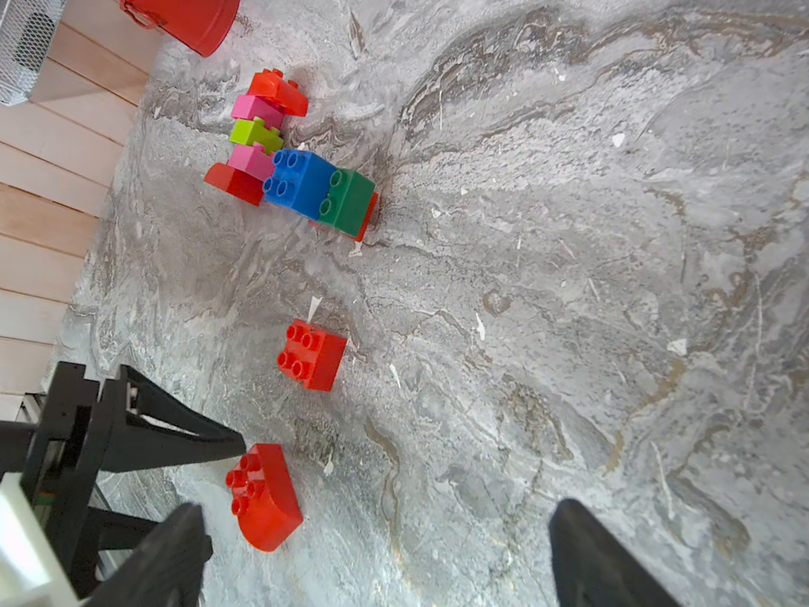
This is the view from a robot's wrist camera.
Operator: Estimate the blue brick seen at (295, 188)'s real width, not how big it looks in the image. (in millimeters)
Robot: Roughly 36 millimeters.
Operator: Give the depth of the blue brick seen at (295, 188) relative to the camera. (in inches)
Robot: 10.2 inches, roughly.
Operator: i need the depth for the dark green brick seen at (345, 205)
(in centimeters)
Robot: 26.1 centimeters.
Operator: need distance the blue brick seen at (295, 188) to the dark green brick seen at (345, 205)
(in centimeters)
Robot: approx 3.0 centimeters
